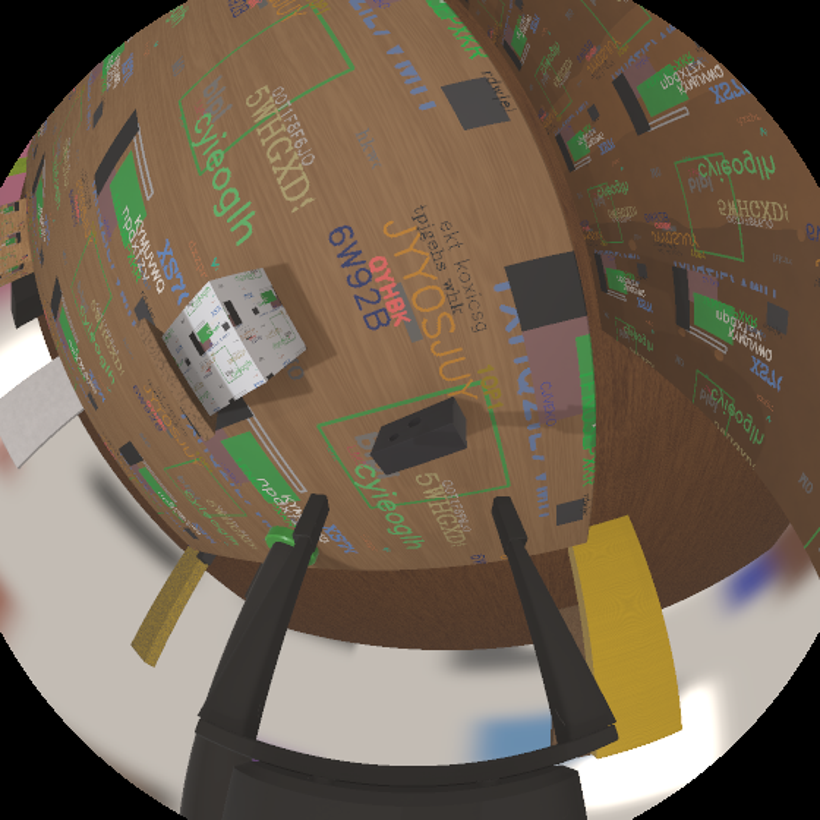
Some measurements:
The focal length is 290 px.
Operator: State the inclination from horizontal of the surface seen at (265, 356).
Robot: 90°
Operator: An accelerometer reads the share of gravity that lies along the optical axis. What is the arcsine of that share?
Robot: 57°
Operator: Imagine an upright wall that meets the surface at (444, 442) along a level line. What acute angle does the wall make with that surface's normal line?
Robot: 0°
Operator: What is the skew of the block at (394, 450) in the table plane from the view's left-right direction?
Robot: 30°
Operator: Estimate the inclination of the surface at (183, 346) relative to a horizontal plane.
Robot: 0°
